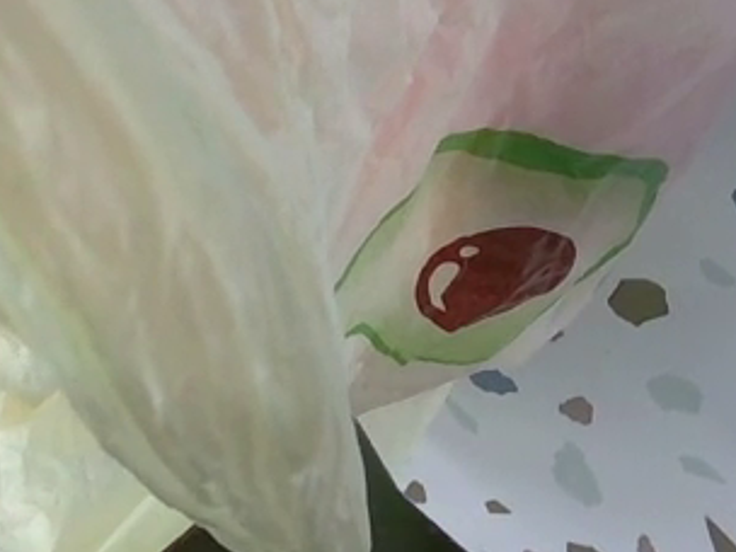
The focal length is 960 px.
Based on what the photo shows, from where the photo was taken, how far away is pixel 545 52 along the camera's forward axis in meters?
0.146

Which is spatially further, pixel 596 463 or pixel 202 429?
pixel 596 463

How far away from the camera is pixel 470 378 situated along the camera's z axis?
281 millimetres

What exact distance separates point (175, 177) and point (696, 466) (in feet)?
0.627

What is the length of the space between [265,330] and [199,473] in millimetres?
15

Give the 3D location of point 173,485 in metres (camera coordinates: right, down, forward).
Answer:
(-0.018, 0.020, 0.088)

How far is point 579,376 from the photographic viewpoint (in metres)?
0.252

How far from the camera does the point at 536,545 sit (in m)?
0.293

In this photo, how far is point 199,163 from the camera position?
0.278 ft

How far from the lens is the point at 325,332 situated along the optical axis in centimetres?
9.2

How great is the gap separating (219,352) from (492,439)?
21.1 centimetres

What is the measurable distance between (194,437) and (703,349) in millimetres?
164

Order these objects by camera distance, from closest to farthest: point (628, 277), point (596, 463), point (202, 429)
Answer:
point (202, 429) → point (628, 277) → point (596, 463)

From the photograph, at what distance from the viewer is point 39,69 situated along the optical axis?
0.254 feet

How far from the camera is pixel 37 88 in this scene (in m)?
0.078

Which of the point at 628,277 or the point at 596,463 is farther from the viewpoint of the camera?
the point at 596,463

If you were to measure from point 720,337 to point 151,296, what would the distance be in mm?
167

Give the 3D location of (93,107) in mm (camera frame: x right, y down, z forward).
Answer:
(-23, -14, 80)

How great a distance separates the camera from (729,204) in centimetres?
20.3

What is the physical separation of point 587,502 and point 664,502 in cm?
2.6

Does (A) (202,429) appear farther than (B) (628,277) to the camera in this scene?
No

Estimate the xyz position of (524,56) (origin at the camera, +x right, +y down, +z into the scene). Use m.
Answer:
(0.023, -0.032, 0.144)

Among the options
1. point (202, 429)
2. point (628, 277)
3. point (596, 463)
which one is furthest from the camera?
point (596, 463)
